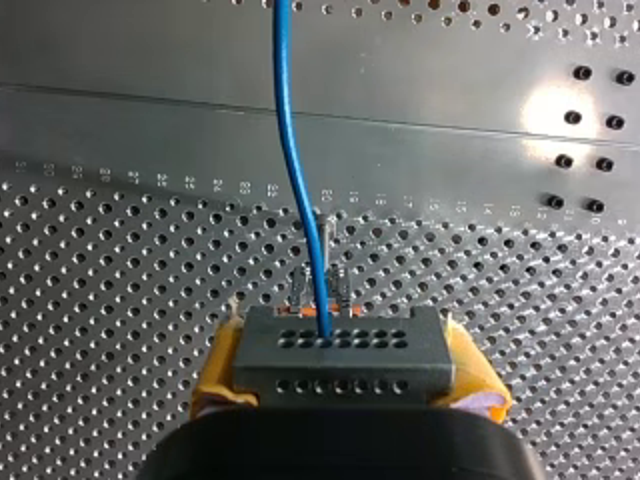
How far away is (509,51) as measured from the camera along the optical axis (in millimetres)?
412

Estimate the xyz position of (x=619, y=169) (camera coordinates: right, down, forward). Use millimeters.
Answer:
(216, -51, 433)

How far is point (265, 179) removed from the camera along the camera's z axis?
1.439ft

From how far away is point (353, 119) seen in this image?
42.7 cm

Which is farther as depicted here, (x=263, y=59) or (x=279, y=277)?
(x=279, y=277)

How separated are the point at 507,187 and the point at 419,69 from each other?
107 millimetres

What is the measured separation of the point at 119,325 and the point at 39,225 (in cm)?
9.5

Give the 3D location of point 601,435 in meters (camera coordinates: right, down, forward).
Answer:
(0.234, 0.163, 0.494)

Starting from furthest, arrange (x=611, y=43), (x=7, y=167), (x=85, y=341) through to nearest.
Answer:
(x=85, y=341) > (x=7, y=167) > (x=611, y=43)

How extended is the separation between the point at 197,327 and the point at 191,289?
0.103ft

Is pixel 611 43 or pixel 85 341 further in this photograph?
pixel 85 341

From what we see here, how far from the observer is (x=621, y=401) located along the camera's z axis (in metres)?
0.48

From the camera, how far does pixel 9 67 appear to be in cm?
42.0

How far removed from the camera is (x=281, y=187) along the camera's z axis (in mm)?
440

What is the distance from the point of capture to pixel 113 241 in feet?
1.48

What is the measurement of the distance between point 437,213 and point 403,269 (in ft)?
0.16

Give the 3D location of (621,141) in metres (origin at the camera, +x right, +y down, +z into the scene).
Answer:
(0.214, -0.070, 0.428)

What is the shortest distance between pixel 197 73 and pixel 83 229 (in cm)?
14.3

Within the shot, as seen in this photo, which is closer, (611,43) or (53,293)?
(611,43)

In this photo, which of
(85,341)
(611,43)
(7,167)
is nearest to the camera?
(611,43)

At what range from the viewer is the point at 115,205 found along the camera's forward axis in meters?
0.45

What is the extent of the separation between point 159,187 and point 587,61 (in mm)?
312

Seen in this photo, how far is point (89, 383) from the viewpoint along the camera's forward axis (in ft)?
1.59
